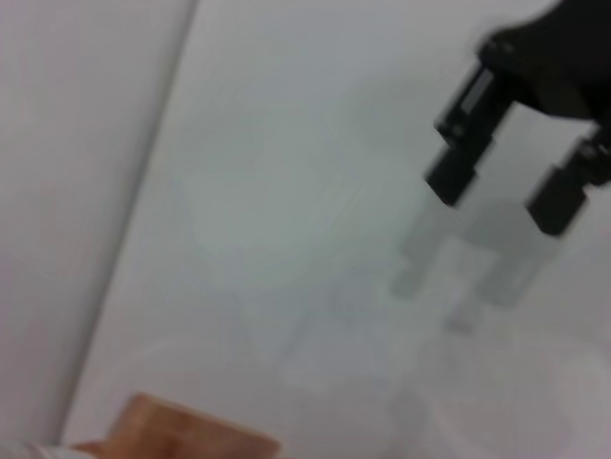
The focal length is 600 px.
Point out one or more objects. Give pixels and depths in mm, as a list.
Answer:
- wooden stand [180,434]: 268 mm

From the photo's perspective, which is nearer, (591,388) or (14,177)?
(591,388)

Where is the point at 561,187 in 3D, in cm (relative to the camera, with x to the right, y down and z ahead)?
(8.6, -1.4, 20.4)

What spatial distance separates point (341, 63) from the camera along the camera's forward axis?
1.565ft

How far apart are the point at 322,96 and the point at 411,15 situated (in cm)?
9.3

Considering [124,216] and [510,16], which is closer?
[510,16]

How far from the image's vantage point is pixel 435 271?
1.217ft

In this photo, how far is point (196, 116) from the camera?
20.20 inches

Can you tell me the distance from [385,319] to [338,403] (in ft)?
0.189

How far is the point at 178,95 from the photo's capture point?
534 millimetres

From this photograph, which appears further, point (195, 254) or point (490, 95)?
point (195, 254)

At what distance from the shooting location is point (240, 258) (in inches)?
17.03

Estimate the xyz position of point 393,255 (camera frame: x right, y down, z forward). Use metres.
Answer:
(0.057, 0.017, 0.387)

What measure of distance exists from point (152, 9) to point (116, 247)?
21.2 cm

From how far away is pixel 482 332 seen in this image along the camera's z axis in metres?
0.344

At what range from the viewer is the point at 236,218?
0.450 meters

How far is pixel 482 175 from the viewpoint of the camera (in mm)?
387

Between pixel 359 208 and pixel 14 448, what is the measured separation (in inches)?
10.14
